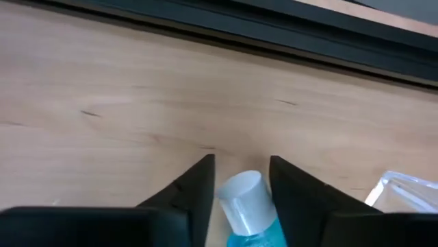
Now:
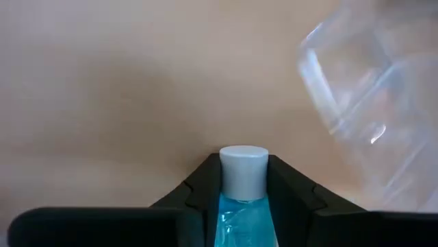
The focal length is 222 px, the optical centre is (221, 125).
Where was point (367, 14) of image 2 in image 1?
out of view
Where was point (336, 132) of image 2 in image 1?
out of view
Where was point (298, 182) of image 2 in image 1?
on the gripper
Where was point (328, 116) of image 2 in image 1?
out of view
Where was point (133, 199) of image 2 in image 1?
out of view
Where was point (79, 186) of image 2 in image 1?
out of view
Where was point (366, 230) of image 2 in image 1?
on the gripper
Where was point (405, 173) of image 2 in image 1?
out of view
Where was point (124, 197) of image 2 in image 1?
out of view
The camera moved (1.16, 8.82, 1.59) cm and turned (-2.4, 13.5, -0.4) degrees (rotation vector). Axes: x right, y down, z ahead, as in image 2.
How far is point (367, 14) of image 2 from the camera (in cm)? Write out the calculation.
In image 1: out of view, so can't triangulate
Depth ≈ 13.7 cm
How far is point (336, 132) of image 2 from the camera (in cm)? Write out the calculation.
In image 1: out of view, so can't triangulate
Depth ≈ 13.9 cm
